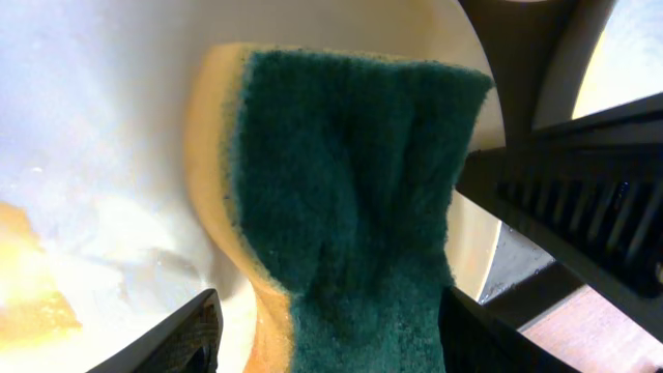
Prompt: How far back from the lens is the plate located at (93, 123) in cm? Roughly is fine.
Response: 8 cm

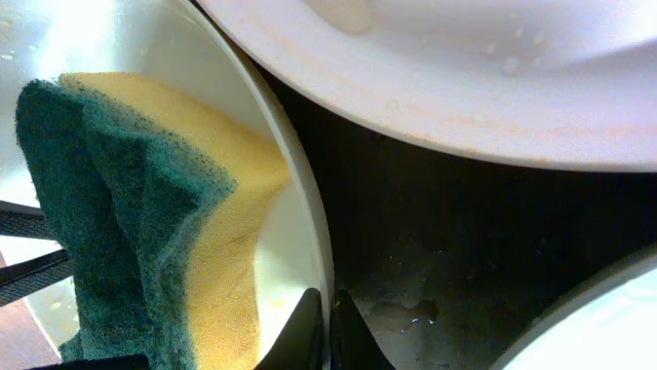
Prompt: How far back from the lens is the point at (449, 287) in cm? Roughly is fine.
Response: 9 cm

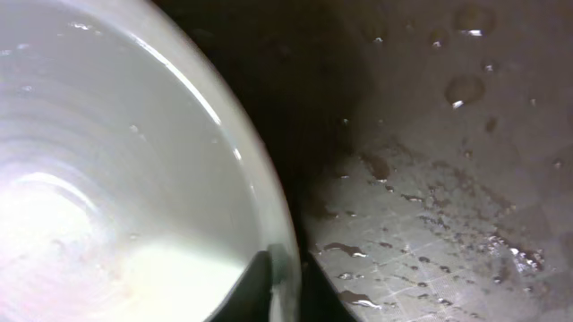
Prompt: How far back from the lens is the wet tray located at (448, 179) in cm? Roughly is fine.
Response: 8 cm

